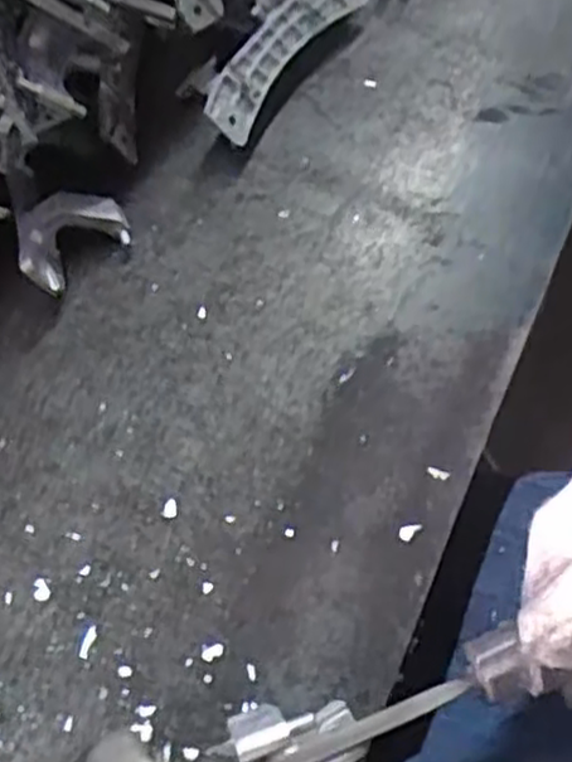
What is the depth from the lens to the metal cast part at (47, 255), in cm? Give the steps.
Edge pixels: (20, 271), (115, 202)
Physical size across the line of sight ≈ 6.3 cm
Apparent size = √((115 − 20)² + (271 − 202)²) = 117 px
Focal length ≈ 910 px
Depth = focal length × physical size / apparent size = 910 × 6.3 / 117 = 49.0 cm
